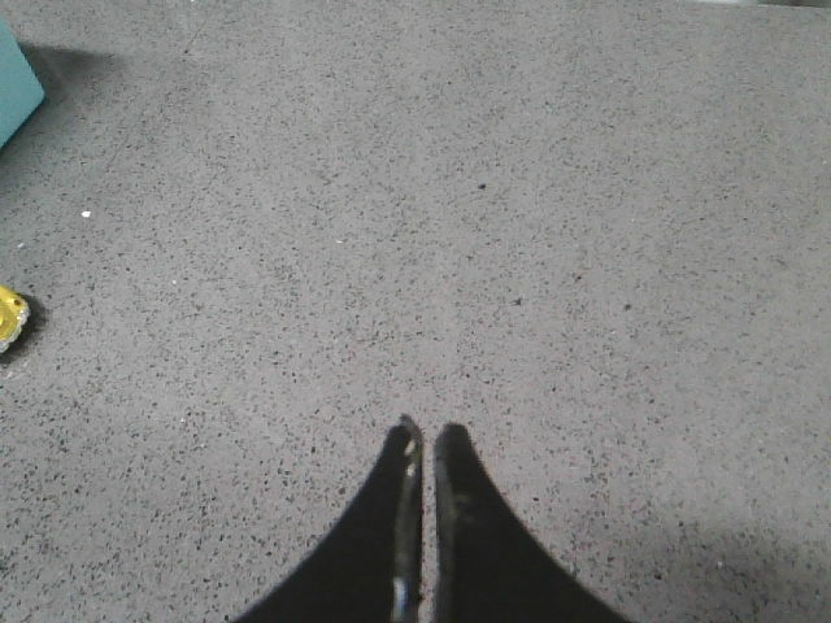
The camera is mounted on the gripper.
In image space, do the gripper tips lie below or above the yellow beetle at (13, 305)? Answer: below
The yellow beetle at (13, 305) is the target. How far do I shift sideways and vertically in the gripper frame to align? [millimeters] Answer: left by 236 mm; down by 66 mm
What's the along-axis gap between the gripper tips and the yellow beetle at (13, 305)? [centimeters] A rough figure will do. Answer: 26 cm
